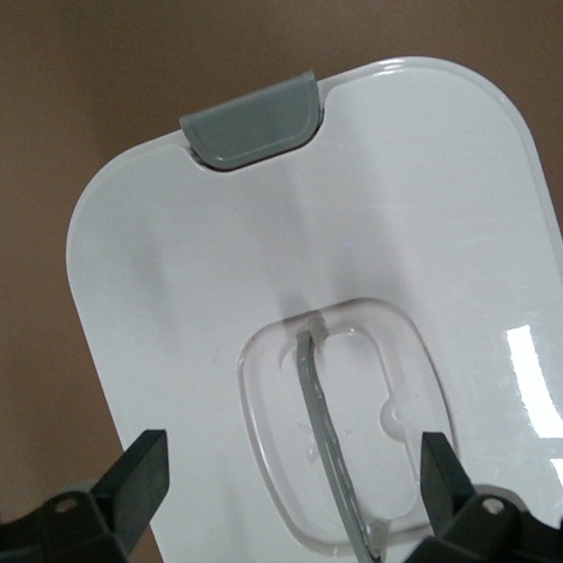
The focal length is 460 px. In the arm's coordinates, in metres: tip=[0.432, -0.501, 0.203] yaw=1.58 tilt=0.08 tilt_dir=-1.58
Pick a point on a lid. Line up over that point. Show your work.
Lid: pixel (401, 231)
Where the gripper would land: (311, 404)
Gap right in the image ≈ 0.044 m
Gap up in the image ≈ 0.082 m
Image right, in the arm's axes = (cos(yaw), sin(yaw)) = (cos(1.58), sin(1.58)) = (-0.009, 1.000)
Image up, in the arm's axes = (-sin(yaw), cos(yaw)) = (-1.000, -0.009)
Move = gap right · image right + gap up · image up = 0.044 · (-0.009, 1.000) + 0.082 · (-1.000, -0.009) = (-0.082, 0.043) m
Target = tip + move = (0.432, -0.501) + (-0.082, 0.043) = (0.350, -0.458) m
Length of the move = √((-0.082)² + 0.043²) = 0.093 m
Lined up to begin with (within 0.02 m)? 0.093 ≥ 0.02, so no
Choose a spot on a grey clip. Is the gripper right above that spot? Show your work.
Grey clip: pixel (252, 128)
Where the gripper would land: (311, 404)
Gap right in the image ≈ -0.022 m
Gap up in the image ≈ 0.129 m
Image right, in the arm's axes = (cos(yaw), sin(yaw)) = (cos(1.58), sin(1.58)) = (-0.009, 1.000)
Image up, in the arm's axes = (-sin(yaw), cos(yaw)) = (-1.000, -0.009)
Move = gap right · image right + gap up · image up = -0.022 · (-0.009, 1.000) + 0.129 · (-1.000, -0.009) = (-0.129, -0.023) m
Target = tip + move = (0.432, -0.501) + (-0.129, -0.023) = (0.303, -0.524) m
Length of the move = √((-0.129)² + (-0.023)²) = 0.131 m
Lined up (within 0.02 m)? 0.131 ≥ 0.02, so no
